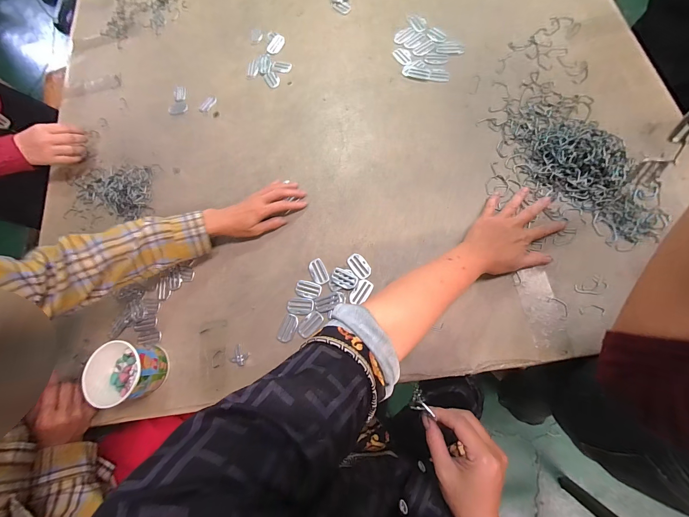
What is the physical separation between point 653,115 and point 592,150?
0.129m

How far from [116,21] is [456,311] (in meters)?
1.137

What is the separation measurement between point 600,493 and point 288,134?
1.482m

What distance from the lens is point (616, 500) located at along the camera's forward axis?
0.986 metres

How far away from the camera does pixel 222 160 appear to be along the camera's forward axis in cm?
60.9

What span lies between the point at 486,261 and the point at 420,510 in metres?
0.308

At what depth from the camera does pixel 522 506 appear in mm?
1036

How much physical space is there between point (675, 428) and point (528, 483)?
1.180 metres

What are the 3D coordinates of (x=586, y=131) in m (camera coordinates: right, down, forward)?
(0.386, -0.203, 0.476)

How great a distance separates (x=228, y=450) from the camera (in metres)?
0.193

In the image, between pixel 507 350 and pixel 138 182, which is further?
pixel 138 182

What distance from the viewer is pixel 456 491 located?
30.2 cm

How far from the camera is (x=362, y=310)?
303 mm

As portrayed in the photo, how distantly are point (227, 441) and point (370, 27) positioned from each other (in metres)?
0.790

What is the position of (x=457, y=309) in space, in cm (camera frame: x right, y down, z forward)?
(17.2, 7.8, 45.3)

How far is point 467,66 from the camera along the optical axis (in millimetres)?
570

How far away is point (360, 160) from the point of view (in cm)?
55.6

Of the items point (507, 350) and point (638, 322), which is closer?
point (638, 322)

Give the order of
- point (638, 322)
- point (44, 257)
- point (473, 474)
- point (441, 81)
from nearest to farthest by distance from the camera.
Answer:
point (638, 322)
point (473, 474)
point (44, 257)
point (441, 81)

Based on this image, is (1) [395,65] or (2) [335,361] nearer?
(2) [335,361]

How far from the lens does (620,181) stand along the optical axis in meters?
0.445

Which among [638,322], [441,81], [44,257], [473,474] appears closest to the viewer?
[638,322]

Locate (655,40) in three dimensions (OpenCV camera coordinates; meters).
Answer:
(0.653, -0.457, 0.625)
